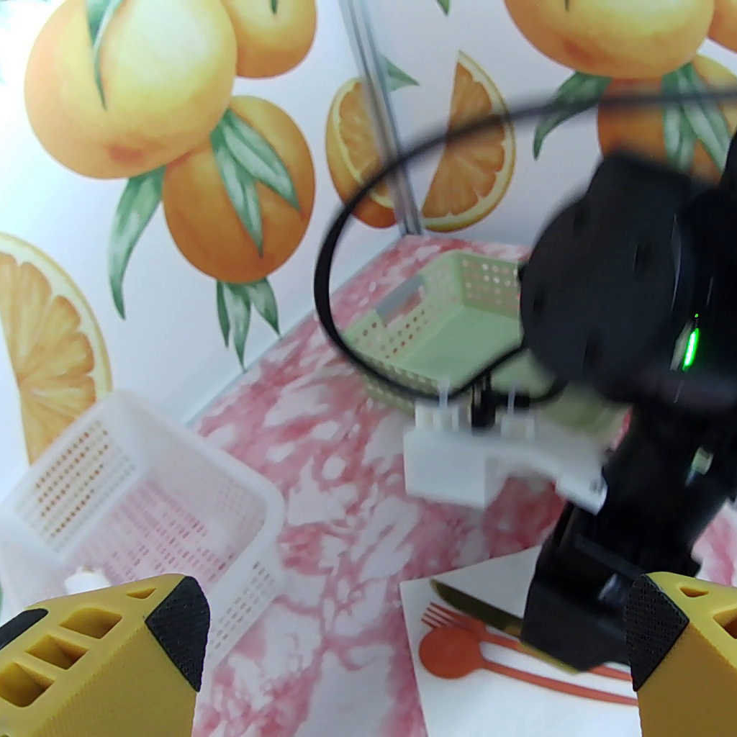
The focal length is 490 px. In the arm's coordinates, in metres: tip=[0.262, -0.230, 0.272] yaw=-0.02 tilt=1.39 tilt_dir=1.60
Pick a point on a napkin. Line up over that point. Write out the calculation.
Napkin: pixel (484, 705)
Where the gripper would land: below the picture
Error right in the picture ≈ -0.002 m
Error up in the picture ≈ 0.028 m
Picture right, in the arm's axes = (cos(yaw), sin(yaw)) = (cos(-0.02), sin(-0.02)) = (1.000, -0.020)
Picture up, in the arm's axes = (-sin(yaw), cos(yaw)) = (0.020, 1.000)
Move = error right × picture right + error up × picture up = -0.002 × (1.000, -0.020) + 0.028 × (0.020, 1.000) = (-0.001, 0.028) m
New position = tip + move = (0.262, -0.230) + (-0.001, 0.028) = (0.261, -0.202) m
Distance to move = √((-0.001)² + 0.028²) = 0.028 m
Already lined up (within 0.02 m)? 0.028 ≥ 0.02, so no
